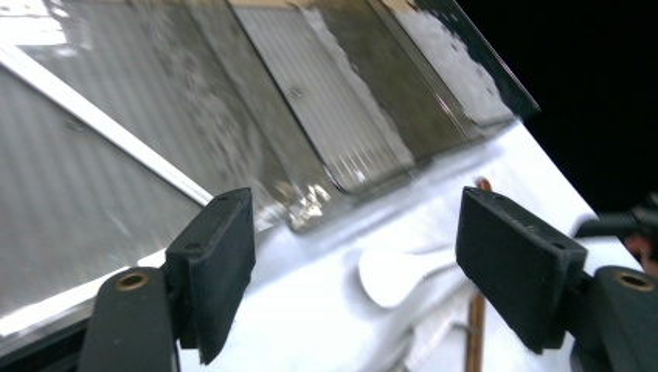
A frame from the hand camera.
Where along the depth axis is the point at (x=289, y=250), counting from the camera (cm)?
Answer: 24.9 centimeters
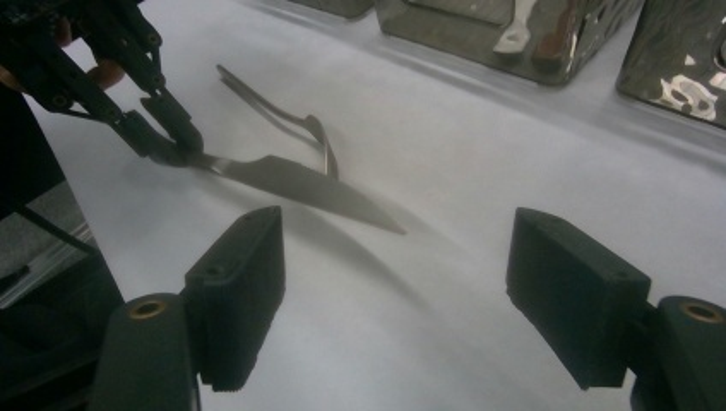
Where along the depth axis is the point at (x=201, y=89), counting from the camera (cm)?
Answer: 31.1 centimeters
